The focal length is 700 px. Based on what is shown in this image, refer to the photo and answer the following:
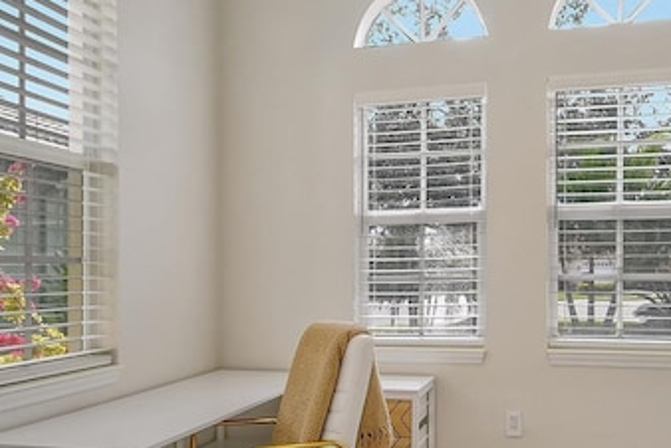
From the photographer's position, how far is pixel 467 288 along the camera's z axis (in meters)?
3.36

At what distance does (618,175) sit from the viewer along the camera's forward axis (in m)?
3.17

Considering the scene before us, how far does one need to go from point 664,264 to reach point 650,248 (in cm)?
9

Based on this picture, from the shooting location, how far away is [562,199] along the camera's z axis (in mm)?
3247

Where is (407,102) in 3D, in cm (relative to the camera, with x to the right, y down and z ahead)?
(36, -59, 350)

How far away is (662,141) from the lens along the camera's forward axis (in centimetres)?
312

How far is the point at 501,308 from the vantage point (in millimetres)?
3253

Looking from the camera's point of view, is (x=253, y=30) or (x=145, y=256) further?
(x=253, y=30)

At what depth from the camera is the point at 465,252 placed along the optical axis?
11.1ft

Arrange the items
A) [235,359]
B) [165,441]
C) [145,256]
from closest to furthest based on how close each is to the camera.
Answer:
[165,441]
[145,256]
[235,359]

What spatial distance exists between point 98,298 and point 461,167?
1.75 metres

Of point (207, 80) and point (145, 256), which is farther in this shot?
point (207, 80)

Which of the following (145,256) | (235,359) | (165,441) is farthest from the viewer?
(235,359)

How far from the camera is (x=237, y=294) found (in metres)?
3.71

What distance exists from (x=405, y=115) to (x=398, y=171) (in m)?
0.28

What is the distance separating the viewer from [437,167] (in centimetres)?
346

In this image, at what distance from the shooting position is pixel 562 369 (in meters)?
3.15

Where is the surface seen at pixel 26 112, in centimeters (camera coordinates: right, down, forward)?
(-105, -38, 252)

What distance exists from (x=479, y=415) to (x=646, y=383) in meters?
0.77

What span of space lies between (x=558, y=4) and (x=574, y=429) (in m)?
1.98

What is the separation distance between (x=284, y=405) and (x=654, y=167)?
196cm

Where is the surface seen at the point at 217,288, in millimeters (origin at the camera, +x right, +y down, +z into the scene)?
(-610, 342, 3709)
